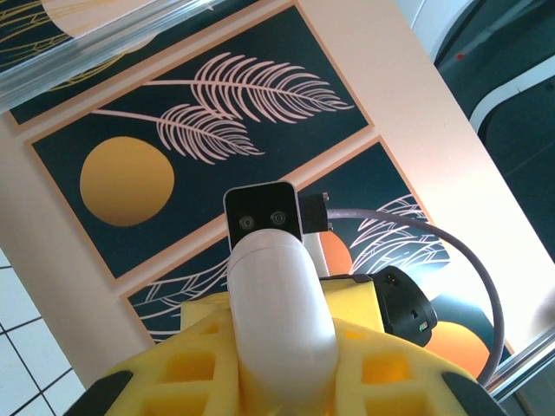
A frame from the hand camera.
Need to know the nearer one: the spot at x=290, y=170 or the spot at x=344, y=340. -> spot at x=344, y=340
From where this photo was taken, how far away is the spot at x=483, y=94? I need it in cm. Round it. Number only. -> 103
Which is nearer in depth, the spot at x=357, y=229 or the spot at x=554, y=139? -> spot at x=357, y=229
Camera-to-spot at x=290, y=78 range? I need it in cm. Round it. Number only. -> 73
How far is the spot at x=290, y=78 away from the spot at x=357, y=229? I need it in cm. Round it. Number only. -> 35
